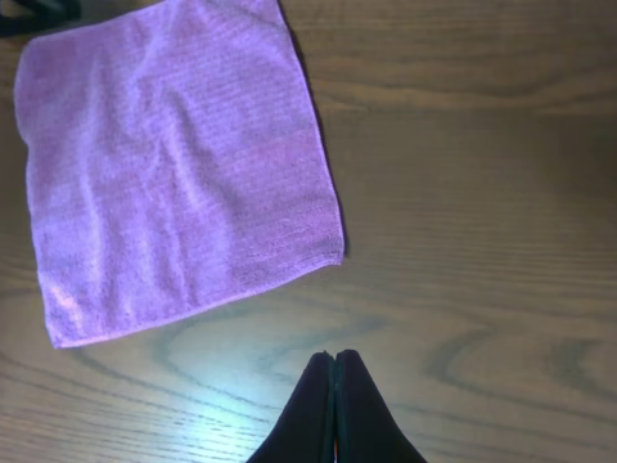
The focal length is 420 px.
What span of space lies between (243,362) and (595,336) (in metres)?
0.278

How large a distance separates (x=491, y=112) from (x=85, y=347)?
1.350 feet

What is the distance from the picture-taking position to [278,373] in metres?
0.347

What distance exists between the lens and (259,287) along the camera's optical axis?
0.358 metres

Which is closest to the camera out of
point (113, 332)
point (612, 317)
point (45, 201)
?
point (612, 317)

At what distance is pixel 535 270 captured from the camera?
0.317m

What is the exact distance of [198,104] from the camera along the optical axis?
1.287ft

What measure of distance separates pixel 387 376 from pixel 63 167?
0.359 metres

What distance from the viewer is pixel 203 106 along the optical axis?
391mm

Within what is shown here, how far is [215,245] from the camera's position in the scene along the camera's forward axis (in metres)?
0.370

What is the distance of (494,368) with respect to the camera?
31.4 centimetres

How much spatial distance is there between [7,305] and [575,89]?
21.40 inches

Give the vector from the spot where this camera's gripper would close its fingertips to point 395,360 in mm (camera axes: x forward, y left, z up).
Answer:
(235, -65, -69)

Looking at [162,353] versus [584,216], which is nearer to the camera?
[584,216]

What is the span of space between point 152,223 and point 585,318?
36.8cm

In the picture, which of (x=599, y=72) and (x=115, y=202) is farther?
(x=115, y=202)

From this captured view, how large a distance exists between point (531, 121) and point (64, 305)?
44.2 cm

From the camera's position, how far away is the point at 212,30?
39.9cm

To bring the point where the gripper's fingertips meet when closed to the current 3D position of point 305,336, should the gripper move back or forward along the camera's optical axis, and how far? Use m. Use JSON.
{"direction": "forward", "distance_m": 0.252}

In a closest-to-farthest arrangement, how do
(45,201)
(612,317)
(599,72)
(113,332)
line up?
(612,317) < (599,72) < (113,332) < (45,201)

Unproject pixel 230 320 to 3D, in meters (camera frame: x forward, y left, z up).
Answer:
(0.361, 0.066, -0.076)

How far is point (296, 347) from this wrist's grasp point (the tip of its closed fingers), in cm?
26.0

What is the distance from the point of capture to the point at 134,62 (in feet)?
1.354

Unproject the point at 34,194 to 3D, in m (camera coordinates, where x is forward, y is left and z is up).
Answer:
(0.418, 0.267, 0.036)

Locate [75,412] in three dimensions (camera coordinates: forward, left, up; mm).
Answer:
(379, 207, -161)

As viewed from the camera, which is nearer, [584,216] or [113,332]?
[584,216]

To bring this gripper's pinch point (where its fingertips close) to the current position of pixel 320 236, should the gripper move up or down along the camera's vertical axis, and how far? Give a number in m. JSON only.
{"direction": "up", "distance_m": 0.031}
